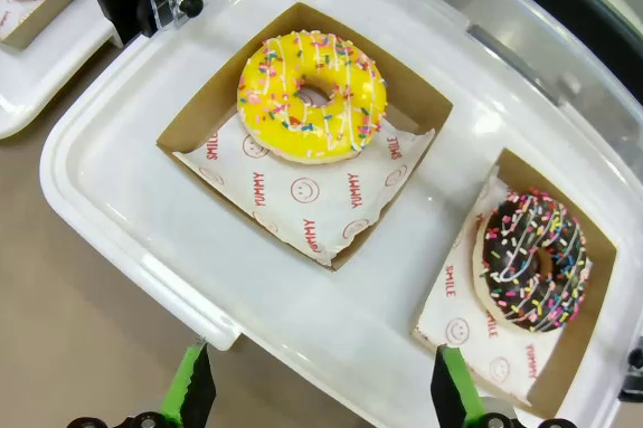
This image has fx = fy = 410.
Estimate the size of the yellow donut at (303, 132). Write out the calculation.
Actual size ~ 9.2 cm
Opposite edges: (239, 82), (383, 113)
Size in pixels = sqrt((383 - 239)**2 + (113 - 82)**2) = 147 px
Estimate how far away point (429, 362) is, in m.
0.243
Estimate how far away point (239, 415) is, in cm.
23.6
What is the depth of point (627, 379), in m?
0.231
